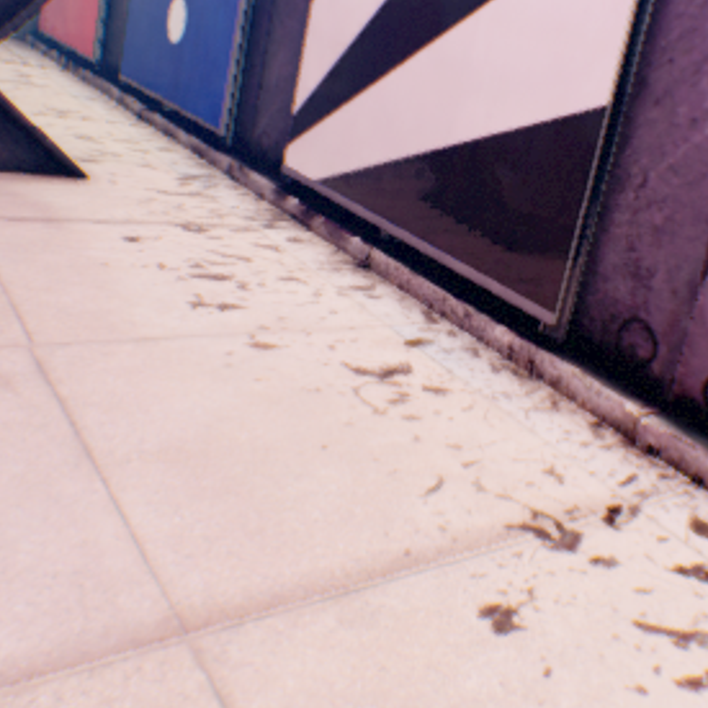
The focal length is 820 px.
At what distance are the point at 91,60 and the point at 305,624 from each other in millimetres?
8433

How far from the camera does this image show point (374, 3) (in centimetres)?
443

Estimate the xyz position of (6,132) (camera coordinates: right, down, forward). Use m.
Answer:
(-2.01, -1.35, 5.03)

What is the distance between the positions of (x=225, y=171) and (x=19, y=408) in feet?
12.6

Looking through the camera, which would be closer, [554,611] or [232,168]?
[554,611]

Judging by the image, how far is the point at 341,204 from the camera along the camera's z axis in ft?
15.9

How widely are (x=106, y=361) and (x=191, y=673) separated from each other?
1.46 m

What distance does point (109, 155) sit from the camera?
607 centimetres

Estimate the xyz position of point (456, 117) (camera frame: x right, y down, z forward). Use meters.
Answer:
(0.51, -1.18, 3.90)

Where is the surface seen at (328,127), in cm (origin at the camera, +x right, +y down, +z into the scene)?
(-14, -141, 493)

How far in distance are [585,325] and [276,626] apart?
2008mm

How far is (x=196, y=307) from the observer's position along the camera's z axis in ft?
12.0

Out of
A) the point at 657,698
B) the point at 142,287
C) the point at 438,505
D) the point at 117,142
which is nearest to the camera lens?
the point at 657,698

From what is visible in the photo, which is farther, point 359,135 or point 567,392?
point 359,135

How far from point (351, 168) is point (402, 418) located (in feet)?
7.09

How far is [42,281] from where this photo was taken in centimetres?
365

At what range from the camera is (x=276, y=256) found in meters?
4.55

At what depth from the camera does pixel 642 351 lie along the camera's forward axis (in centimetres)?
324

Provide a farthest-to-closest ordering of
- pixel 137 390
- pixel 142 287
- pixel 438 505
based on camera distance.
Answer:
pixel 142 287 > pixel 137 390 > pixel 438 505

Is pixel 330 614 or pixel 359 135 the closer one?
pixel 330 614

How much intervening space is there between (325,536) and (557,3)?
237cm

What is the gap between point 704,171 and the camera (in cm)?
291

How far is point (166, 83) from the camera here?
718 centimetres
